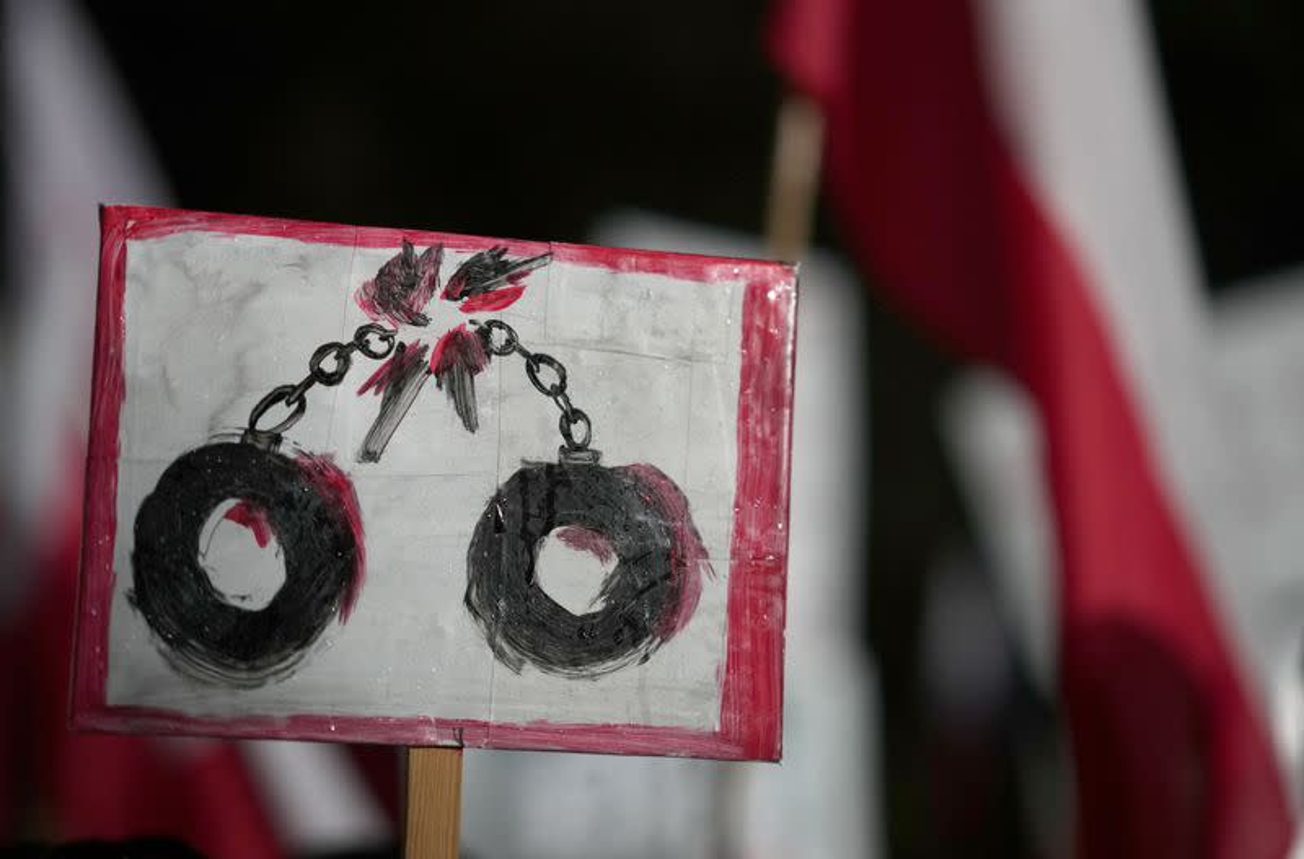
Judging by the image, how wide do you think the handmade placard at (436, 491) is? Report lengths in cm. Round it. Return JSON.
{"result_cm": 58}
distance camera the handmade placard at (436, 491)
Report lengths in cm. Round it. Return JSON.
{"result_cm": 150}
